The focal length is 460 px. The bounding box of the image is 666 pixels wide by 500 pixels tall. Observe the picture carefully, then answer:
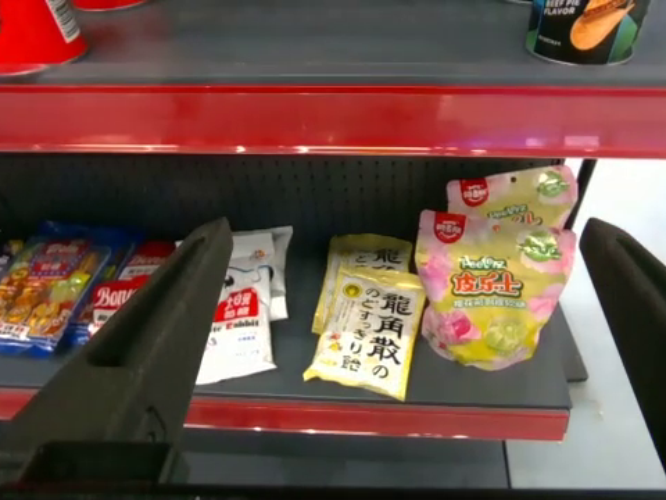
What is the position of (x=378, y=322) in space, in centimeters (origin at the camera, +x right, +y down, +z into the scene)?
(6.3, 10.0, 62.1)

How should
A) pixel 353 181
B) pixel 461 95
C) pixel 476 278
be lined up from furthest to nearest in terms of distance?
pixel 353 181
pixel 476 278
pixel 461 95

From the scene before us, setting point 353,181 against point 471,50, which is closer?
point 471,50

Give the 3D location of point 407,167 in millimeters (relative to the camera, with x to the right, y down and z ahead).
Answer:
(110, -121, 666)

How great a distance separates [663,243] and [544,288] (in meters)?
1.17

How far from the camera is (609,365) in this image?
1.06 meters

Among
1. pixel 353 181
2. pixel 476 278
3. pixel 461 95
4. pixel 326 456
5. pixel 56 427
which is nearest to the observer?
pixel 56 427

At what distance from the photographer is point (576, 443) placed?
0.95 meters

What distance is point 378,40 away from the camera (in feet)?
1.02

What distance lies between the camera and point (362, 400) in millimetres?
567

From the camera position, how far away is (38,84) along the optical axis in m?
0.29

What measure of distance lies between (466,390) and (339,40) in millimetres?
441

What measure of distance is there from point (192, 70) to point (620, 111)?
257mm

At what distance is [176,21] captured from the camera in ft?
1.22

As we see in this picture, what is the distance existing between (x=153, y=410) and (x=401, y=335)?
548mm

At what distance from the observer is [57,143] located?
304 millimetres

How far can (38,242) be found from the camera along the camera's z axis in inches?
30.84

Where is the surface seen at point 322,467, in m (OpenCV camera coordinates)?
(-0.019, 0.431, 0.908)

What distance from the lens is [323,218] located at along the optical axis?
29.80 inches

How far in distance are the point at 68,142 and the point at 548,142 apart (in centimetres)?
29.7

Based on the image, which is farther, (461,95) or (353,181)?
(353,181)

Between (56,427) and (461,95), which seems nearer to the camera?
(56,427)

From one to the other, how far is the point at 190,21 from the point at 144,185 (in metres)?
0.43
